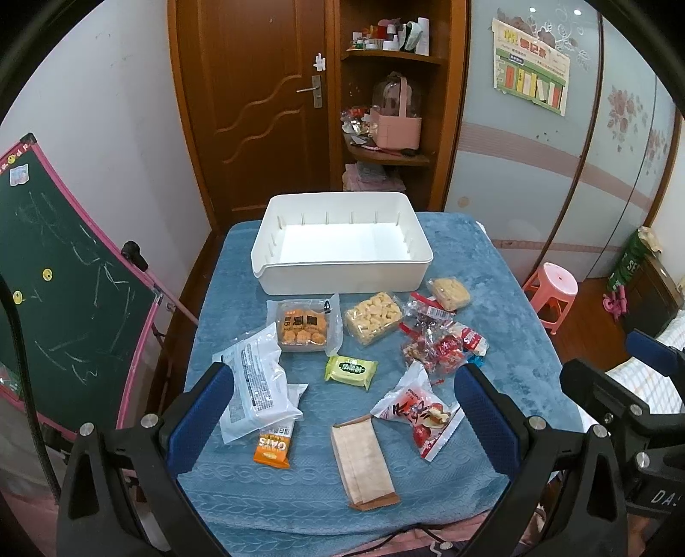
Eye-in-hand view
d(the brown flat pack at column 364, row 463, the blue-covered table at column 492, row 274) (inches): 18.4
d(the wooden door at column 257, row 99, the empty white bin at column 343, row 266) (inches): 49.4
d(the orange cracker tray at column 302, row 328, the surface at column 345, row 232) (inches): 11.7
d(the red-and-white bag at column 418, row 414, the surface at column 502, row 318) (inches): 11.4
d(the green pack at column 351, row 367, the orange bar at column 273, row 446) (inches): 6.3
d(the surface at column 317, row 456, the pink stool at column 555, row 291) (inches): 51.1
